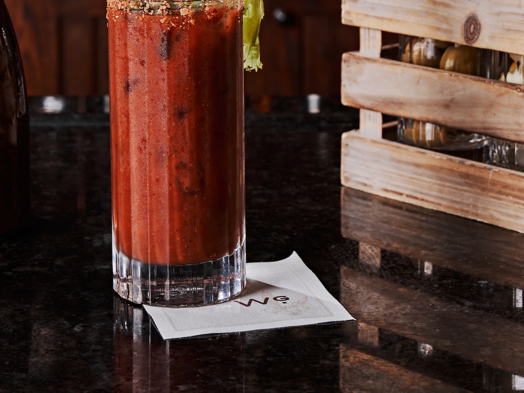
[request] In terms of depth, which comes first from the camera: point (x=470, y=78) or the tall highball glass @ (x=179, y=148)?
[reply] The tall highball glass @ (x=179, y=148).
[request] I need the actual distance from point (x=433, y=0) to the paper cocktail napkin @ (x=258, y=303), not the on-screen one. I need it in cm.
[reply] 25.0 centimeters.
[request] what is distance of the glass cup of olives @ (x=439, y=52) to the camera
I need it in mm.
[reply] 1116 millimeters.
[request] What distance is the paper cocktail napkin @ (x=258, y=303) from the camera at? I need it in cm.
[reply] 93.5 centimeters.
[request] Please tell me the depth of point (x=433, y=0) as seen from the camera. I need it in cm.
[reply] 108.1 centimeters.
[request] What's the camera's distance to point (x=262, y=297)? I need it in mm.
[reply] 944 millimeters.
